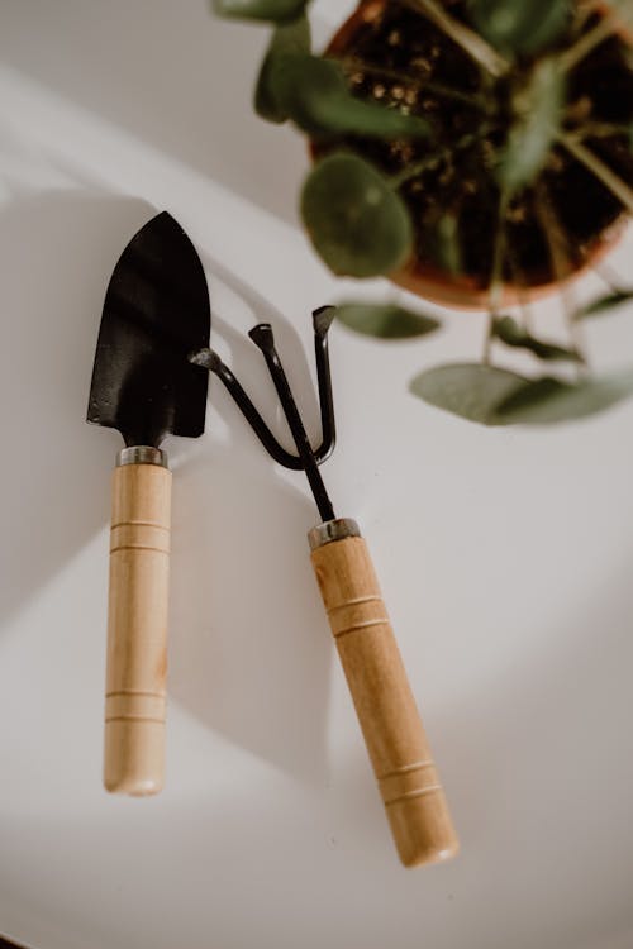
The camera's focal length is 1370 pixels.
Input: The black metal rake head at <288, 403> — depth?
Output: The depth is 50.3 centimetres.
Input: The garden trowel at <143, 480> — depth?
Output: The depth is 47.7 centimetres.
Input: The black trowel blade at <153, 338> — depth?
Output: The depth is 50.0 centimetres.
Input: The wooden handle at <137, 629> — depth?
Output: The depth is 46.8 centimetres.
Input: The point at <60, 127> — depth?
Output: The depth is 51.6 centimetres.
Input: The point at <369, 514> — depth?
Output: The depth is 51.3 centimetres.
